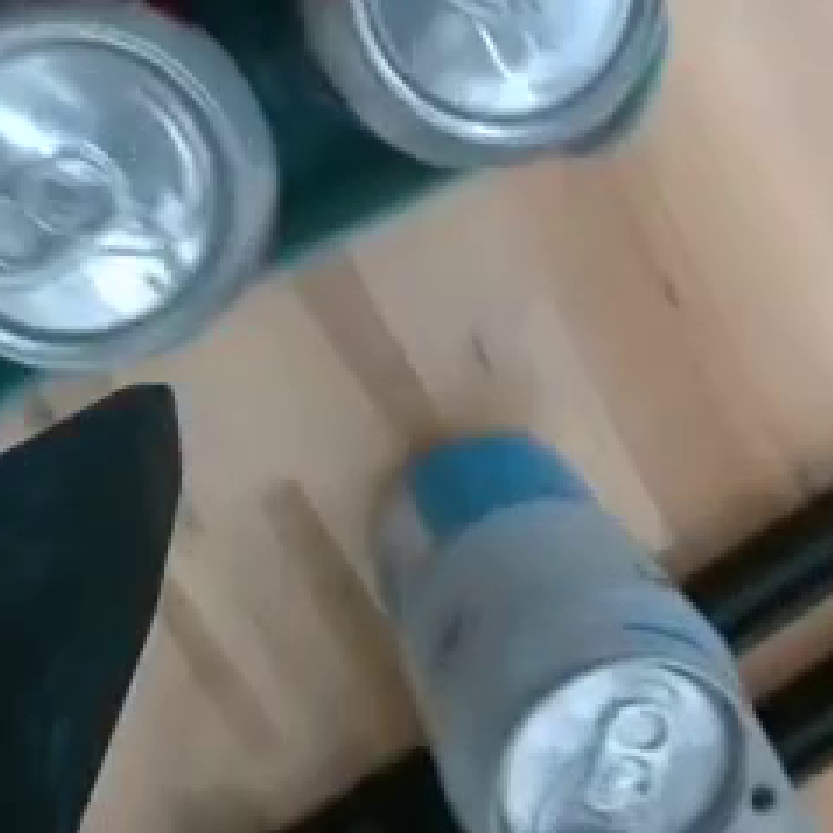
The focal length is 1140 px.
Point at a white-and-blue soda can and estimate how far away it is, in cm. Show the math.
Pixel: (617, 782)
Edge pixels: (436, 758), (712, 628)
Span in the image = √((712 - 436)² + (758 - 628)²) = 305 px
Real span ≈ 6.2 cm
Distance = focal length · real span / span in the image = 1140 · 6.2 / 305 = 23.2 cm
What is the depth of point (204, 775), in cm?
33.0
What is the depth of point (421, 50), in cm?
18.3
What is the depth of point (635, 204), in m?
0.33
